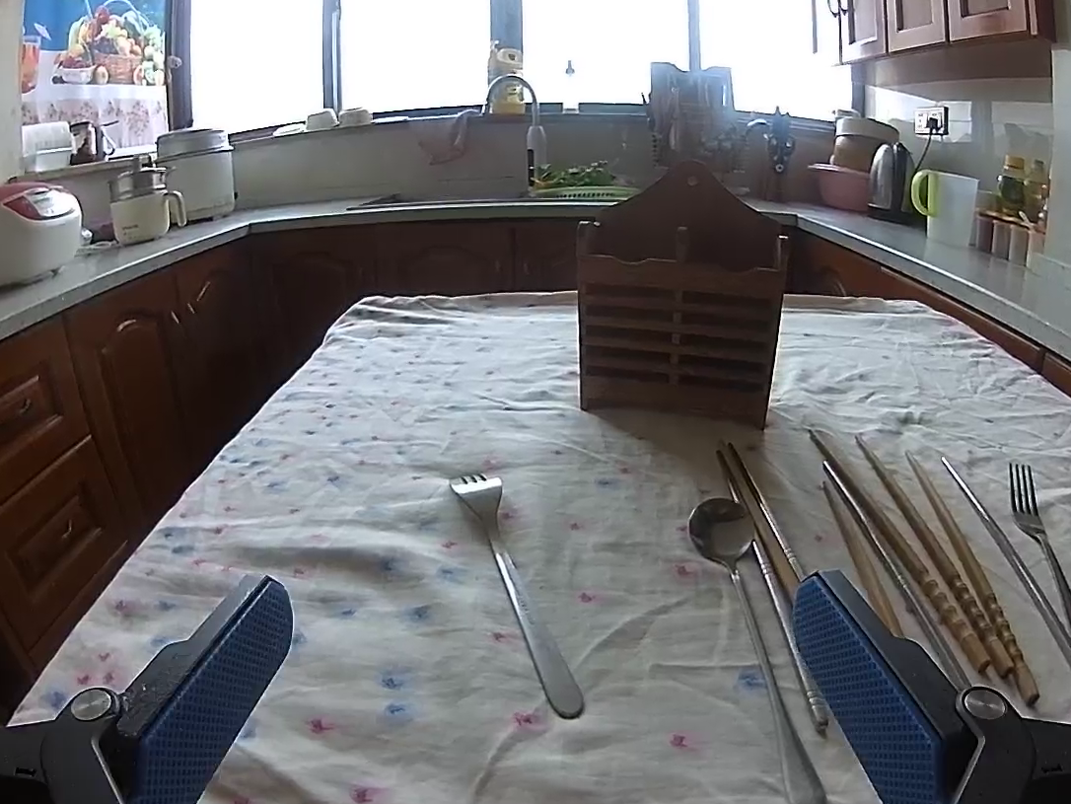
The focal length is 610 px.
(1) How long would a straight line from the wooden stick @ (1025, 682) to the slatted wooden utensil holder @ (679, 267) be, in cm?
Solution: 32.3 centimeters
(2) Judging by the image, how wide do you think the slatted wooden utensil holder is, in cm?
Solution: 14.1 centimeters
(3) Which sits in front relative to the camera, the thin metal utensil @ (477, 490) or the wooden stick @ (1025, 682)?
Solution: the wooden stick
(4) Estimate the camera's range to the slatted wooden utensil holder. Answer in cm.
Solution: 39.5 centimeters
